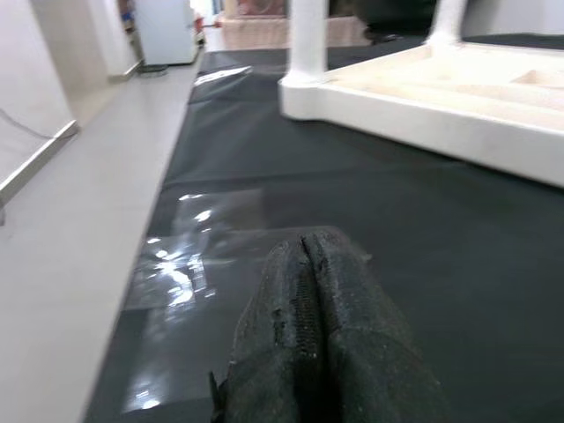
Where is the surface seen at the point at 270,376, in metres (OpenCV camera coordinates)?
(-0.002, 0.027, 0.059)

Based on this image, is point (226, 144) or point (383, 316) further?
point (226, 144)

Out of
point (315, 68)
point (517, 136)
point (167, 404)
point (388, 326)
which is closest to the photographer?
point (388, 326)

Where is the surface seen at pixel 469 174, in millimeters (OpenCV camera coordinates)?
(140, -30, 274)

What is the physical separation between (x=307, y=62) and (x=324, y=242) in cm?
33.4

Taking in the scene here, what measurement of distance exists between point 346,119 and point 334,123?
19 mm

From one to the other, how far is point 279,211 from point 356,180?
0.226 ft

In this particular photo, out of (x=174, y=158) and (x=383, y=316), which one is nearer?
(x=383, y=316)

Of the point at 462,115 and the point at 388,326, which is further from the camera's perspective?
the point at 462,115

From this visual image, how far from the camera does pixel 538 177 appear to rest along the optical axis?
0.256 m

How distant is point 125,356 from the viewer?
16.1cm

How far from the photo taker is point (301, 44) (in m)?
0.366

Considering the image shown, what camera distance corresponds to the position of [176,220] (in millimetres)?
247

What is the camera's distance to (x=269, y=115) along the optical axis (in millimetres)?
386

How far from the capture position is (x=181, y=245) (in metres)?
0.225

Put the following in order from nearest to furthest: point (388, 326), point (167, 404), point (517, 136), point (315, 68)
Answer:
point (388, 326)
point (167, 404)
point (517, 136)
point (315, 68)

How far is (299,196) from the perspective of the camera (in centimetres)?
26.4

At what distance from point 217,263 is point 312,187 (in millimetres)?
99

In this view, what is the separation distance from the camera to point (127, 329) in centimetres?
17.3

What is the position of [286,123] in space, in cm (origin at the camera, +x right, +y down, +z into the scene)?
(0.2, -9.2, 36.6)

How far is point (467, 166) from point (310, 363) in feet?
0.879

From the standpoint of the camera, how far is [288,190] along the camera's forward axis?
0.269 metres

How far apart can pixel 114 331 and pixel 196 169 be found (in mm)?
161
